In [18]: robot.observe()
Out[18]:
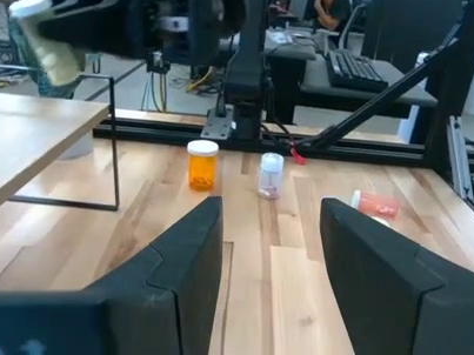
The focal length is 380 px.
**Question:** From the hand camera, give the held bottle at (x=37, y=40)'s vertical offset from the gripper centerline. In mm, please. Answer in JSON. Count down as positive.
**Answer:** {"down_mm": -34}

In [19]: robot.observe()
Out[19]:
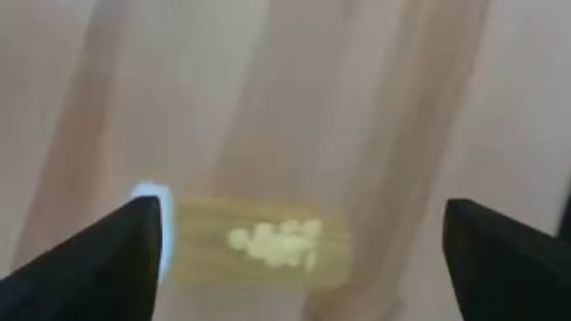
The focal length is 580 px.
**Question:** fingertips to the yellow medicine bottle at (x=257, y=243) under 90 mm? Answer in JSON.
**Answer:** {"result": true}

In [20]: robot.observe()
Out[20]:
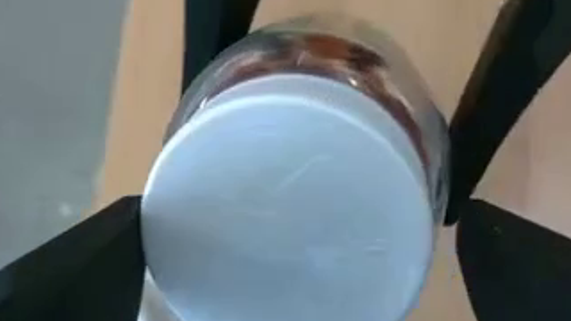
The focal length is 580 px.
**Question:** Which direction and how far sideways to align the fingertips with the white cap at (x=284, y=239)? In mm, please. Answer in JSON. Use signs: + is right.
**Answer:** {"right_mm": -5}

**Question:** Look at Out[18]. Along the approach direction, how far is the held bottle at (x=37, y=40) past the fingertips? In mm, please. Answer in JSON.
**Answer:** {"result_mm": 185}

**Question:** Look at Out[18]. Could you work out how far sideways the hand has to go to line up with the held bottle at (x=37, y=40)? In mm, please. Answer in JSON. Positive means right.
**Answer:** {"right_mm": -156}

